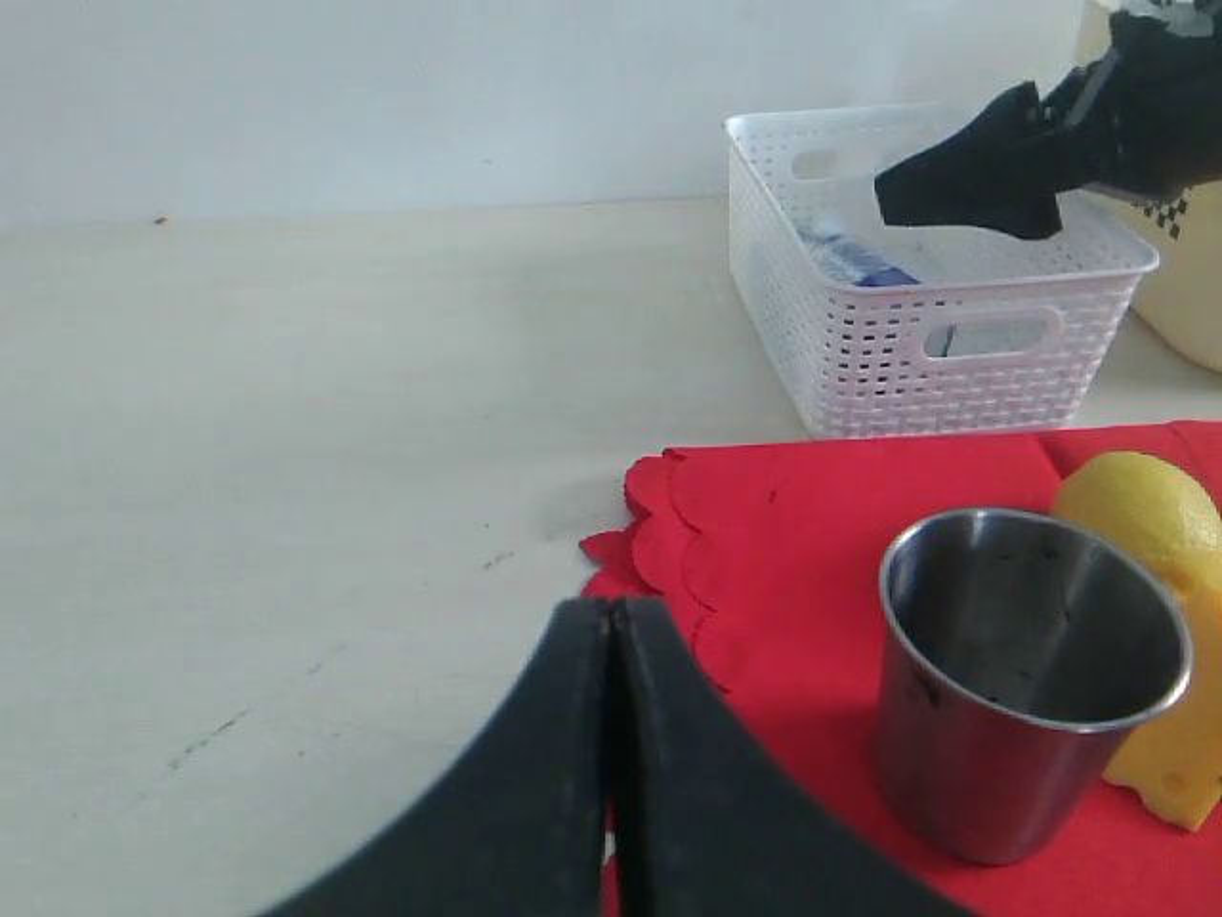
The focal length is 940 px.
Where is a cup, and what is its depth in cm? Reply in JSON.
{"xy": [1037, 644], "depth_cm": 28.9}
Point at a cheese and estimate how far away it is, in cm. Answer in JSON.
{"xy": [1169, 759], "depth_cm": 28.7}
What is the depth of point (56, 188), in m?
0.64
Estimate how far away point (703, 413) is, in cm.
46.2
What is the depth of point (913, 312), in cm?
38.7
